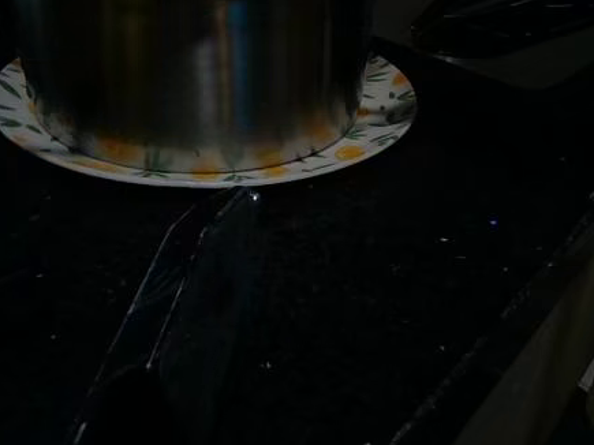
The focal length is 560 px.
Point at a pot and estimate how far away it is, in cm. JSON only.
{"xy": [174, 74], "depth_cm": 18.4}
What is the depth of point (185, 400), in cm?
6.8
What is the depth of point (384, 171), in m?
0.228
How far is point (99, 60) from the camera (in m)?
0.184
